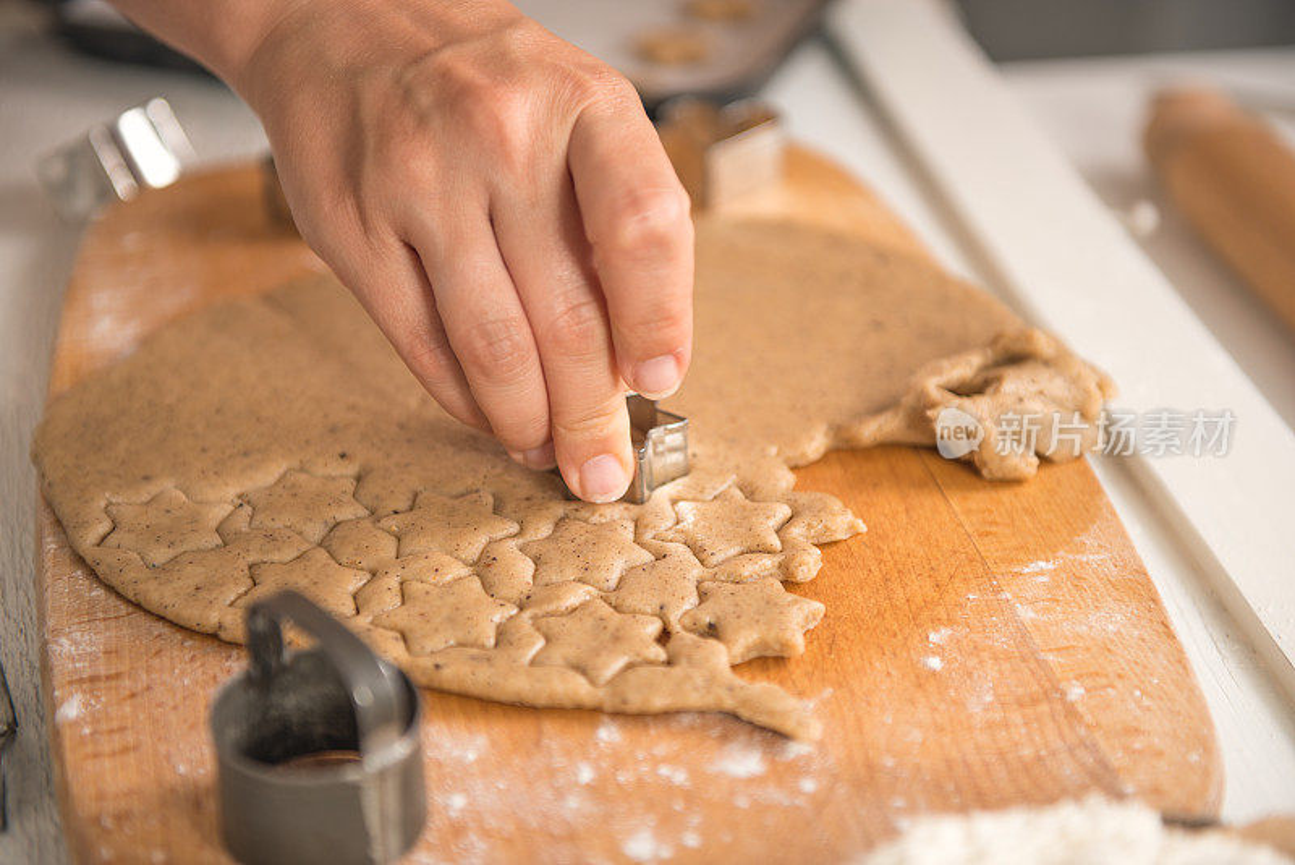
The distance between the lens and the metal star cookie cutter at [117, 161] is 74.9 cm.
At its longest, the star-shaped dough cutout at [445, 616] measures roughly 3.6 cm.
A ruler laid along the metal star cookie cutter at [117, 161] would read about 5.8 cm.
